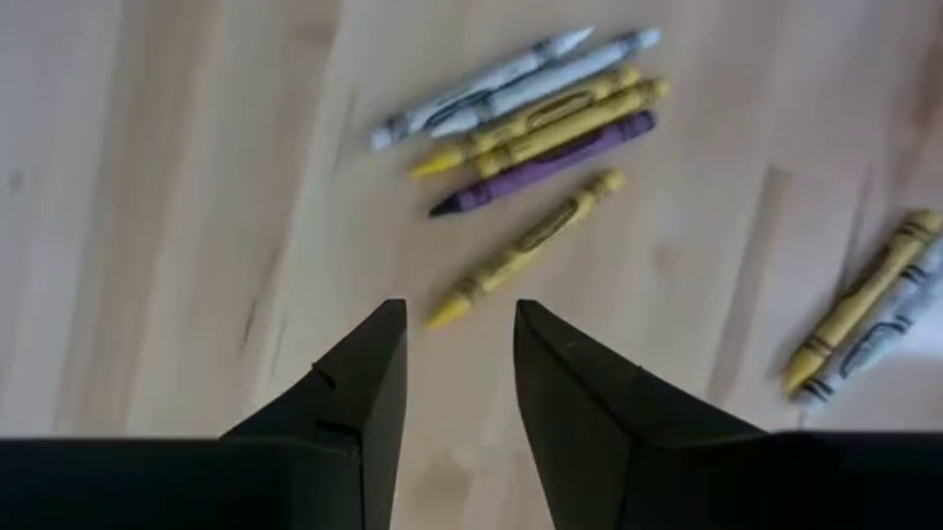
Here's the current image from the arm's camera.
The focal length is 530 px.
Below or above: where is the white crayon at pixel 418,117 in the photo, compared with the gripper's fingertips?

Above.

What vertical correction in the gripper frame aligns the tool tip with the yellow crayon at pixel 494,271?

Down: 0.9 inches.

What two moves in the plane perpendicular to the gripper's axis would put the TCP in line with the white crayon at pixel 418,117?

Left: 0.5 inches / up: 1.2 inches.

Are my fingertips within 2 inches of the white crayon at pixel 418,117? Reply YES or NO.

NO.

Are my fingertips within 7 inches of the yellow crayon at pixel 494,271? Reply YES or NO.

YES.

